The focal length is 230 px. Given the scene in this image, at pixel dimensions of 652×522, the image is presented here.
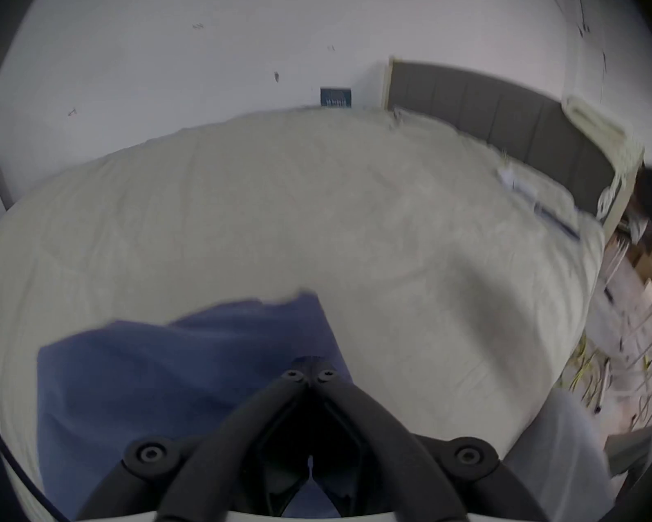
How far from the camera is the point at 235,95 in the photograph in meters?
0.80

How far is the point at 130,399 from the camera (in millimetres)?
106

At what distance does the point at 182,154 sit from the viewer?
44.8 cm

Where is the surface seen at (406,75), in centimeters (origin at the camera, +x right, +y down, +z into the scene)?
(40.0, -88.3, 83.7)

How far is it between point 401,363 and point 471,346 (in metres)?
0.07

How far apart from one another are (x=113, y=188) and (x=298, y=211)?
41.1 centimetres

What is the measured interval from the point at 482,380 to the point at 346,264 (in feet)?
0.56

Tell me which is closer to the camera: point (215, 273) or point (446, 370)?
point (446, 370)

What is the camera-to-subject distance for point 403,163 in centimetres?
44.8

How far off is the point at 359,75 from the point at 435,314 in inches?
49.77

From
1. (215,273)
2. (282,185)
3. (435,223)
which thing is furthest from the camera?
(282,185)

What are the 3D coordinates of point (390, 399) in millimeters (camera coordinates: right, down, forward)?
(48, 101, 146)

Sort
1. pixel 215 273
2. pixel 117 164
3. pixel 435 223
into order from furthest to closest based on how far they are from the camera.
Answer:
pixel 117 164 > pixel 435 223 > pixel 215 273

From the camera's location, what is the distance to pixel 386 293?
214 millimetres

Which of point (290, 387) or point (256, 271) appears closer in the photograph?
point (290, 387)

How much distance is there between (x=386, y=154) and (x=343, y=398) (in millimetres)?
516

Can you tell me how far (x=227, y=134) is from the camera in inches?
22.37

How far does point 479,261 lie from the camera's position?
0.26 m

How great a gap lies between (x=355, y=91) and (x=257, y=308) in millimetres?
1266

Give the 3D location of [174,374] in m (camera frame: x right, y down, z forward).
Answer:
(-0.104, 0.080, 0.126)

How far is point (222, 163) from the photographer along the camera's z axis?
393mm

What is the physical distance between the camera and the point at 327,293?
0.21 meters
